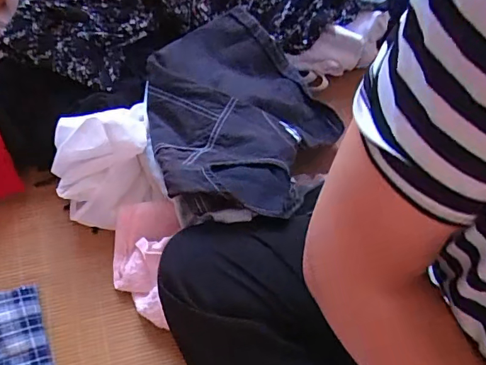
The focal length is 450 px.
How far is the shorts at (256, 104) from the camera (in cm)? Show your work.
Endpoints: (249, 14), (249, 217)
Physical span ≈ 27.4 cm
Span in the image = 217 − 14 = 203 px
Depth = focal length × physical span ÷ span in the image = 450 × 27.4 ÷ 203 = 60.7 cm
